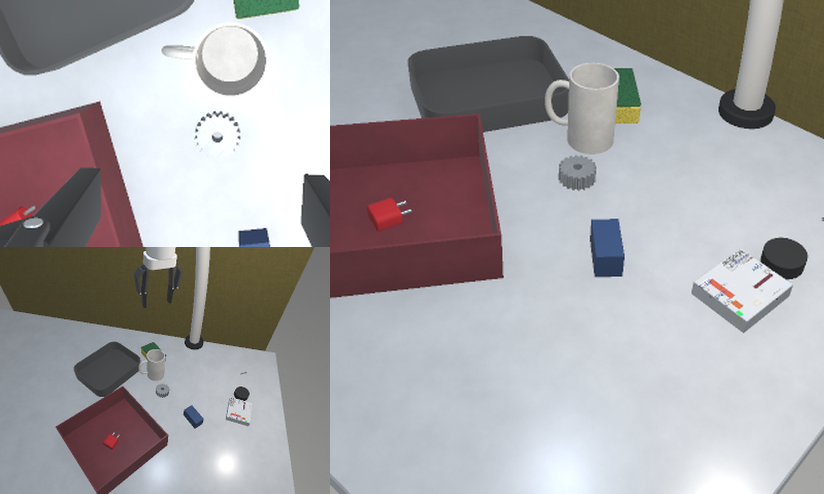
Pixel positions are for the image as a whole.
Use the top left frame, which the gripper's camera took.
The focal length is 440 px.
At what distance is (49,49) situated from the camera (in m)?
0.540

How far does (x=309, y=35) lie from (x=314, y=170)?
0.163 m

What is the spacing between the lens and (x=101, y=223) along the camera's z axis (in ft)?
1.900

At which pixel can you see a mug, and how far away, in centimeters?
(227, 60), 51.1 centimeters

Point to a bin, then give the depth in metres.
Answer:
(26, 182), 0.581 metres

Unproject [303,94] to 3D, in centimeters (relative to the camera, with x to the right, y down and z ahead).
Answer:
(16.5, -3.5, 51.1)

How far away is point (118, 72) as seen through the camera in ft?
1.762

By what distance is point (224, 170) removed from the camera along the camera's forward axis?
1.788 ft

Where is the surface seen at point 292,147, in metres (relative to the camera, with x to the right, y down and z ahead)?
(0.155, 0.029, 0.527)

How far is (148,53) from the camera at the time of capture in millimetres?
527

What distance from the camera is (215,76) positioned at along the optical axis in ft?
1.698

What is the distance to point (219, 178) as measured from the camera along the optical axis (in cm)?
54.8

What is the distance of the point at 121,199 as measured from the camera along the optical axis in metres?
0.541

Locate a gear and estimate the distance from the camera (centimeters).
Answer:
(220, 143), 51.5 centimeters
